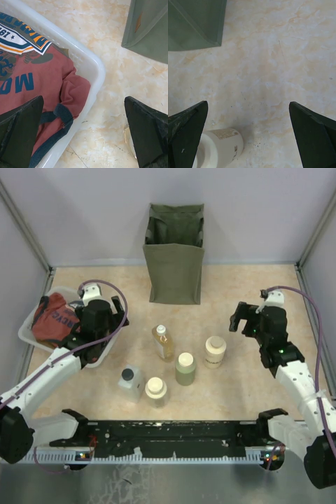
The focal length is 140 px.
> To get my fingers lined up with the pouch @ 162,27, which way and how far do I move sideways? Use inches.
6.3 in to the right
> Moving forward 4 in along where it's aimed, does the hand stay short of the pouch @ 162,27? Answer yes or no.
Yes
